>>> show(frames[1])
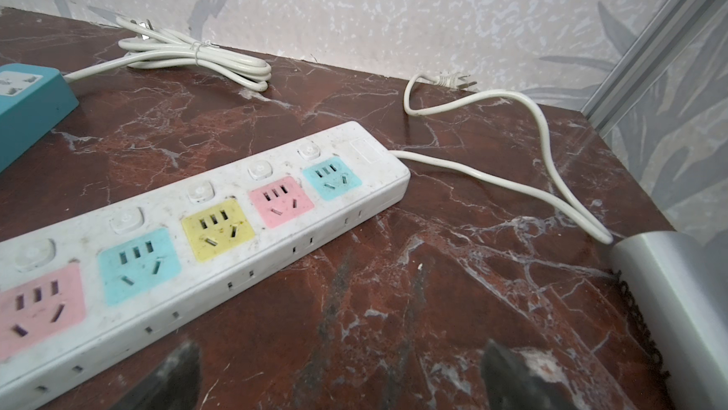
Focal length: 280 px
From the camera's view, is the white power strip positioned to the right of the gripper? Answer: no
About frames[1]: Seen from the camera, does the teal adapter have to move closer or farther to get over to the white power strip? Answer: closer
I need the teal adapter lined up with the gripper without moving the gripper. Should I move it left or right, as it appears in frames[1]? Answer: right
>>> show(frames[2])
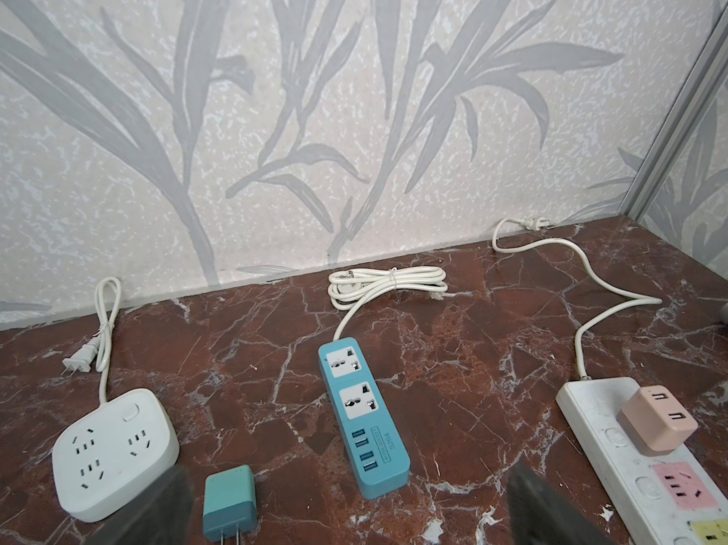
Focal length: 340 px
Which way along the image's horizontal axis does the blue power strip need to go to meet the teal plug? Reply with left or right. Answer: left
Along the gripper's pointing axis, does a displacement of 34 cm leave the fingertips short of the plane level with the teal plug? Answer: no
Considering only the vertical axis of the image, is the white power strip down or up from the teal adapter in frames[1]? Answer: down
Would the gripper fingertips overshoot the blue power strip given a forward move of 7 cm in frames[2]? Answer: no
